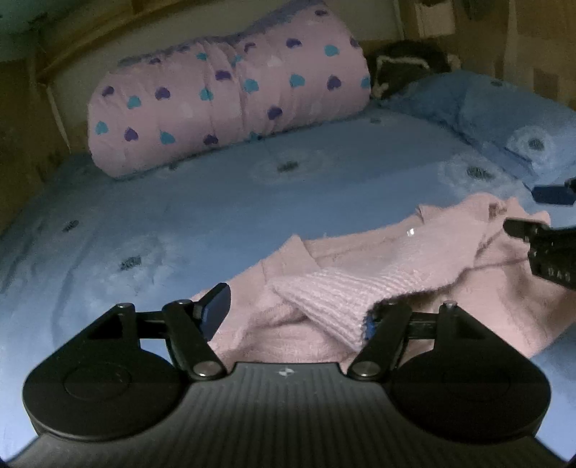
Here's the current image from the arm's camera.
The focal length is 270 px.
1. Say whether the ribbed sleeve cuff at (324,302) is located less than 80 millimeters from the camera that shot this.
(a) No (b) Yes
a
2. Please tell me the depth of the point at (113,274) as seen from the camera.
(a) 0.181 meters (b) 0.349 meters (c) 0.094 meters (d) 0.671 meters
b
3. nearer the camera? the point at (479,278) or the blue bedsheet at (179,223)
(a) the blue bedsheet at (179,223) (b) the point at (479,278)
b
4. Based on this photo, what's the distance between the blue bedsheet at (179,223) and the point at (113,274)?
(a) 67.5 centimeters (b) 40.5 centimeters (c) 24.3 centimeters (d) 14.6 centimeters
d
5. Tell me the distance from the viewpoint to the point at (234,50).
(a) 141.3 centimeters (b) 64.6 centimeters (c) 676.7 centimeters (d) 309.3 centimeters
b
